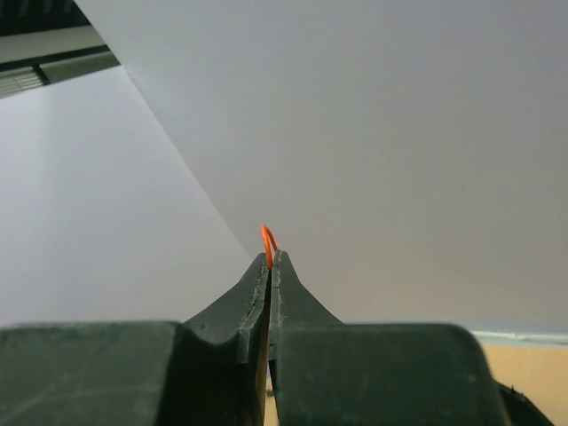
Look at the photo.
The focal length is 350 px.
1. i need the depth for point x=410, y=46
20.0 inches
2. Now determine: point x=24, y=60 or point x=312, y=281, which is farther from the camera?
point x=24, y=60
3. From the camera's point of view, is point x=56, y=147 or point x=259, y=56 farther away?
point x=56, y=147
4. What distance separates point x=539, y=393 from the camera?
21.6 inches
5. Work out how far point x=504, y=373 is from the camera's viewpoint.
23.9 inches
